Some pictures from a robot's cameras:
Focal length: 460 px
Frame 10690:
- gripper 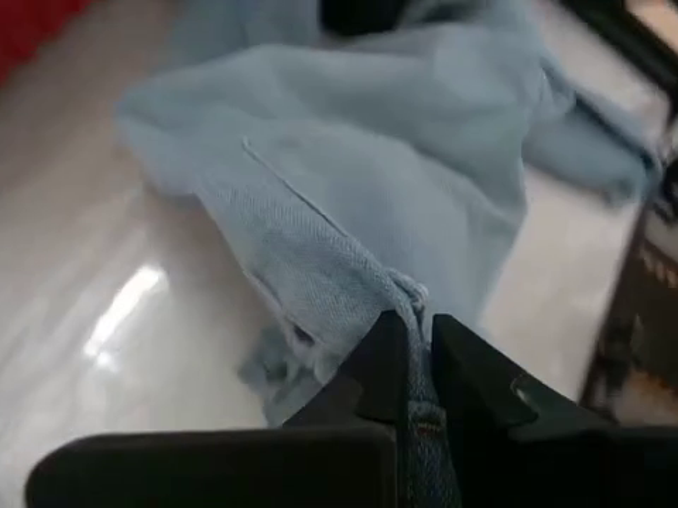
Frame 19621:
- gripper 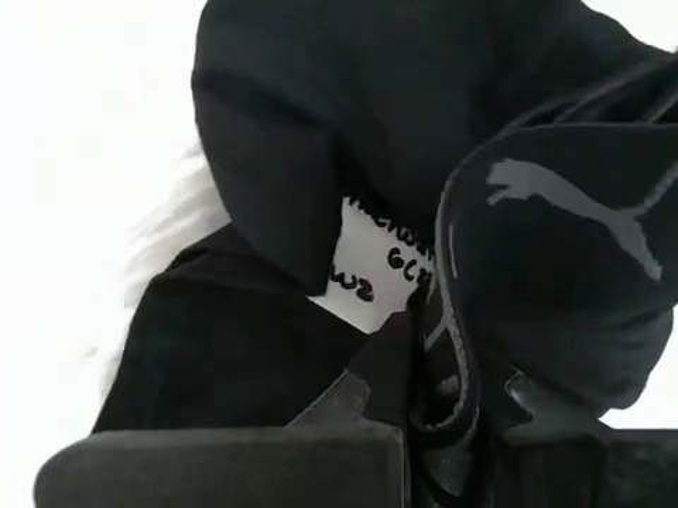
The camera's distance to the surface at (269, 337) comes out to 12.7 cm.
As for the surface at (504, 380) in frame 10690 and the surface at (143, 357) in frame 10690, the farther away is the surface at (143, 357) in frame 10690.
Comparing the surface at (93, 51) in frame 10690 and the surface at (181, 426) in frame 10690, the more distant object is the surface at (93, 51) in frame 10690.
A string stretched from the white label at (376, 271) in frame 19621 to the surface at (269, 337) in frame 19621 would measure 3.5 cm.
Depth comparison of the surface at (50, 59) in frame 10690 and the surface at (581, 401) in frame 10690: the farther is the surface at (581, 401) in frame 10690.
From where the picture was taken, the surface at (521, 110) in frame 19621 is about 12.6 cm away.
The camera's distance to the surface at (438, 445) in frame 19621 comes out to 7.1 cm.
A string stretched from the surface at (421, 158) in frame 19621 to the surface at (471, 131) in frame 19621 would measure 1.6 cm.
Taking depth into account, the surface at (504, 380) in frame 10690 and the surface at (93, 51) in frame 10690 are 48.2 cm apart.
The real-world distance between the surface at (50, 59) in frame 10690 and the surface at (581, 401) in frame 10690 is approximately 63.2 cm.
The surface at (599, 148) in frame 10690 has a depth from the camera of 56.7 cm.
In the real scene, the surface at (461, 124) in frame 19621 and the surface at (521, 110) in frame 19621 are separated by 2.0 cm, point to point.
